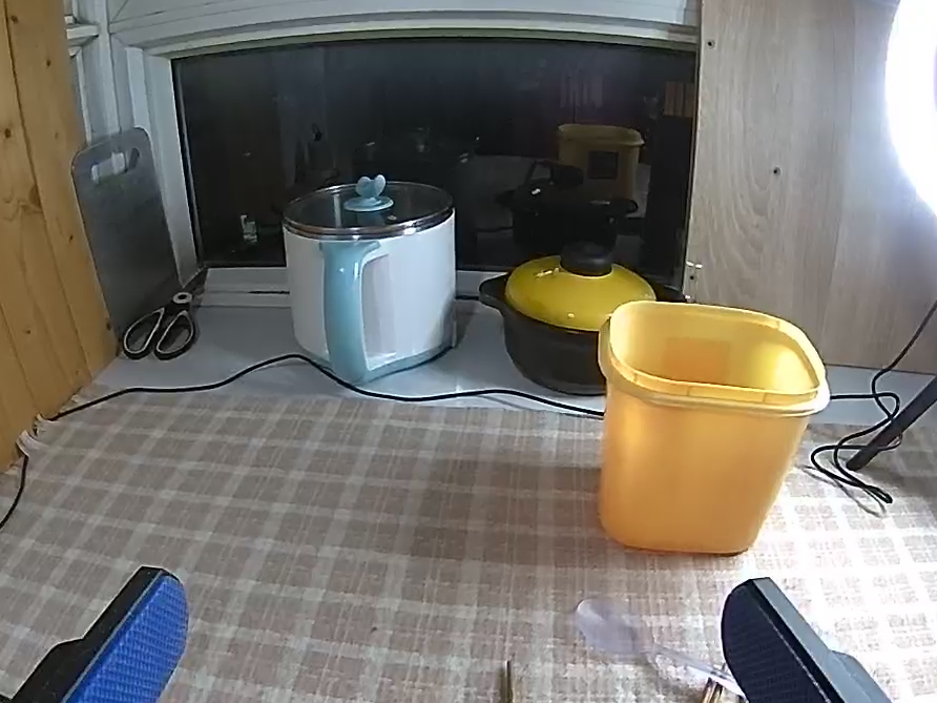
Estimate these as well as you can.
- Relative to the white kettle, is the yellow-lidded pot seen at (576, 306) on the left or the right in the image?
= right
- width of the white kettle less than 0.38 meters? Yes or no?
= Yes.
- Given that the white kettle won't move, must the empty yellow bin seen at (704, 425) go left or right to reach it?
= left
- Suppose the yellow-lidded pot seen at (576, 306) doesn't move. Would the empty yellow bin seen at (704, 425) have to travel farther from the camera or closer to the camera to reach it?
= farther
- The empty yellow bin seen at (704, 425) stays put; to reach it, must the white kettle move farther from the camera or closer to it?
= closer
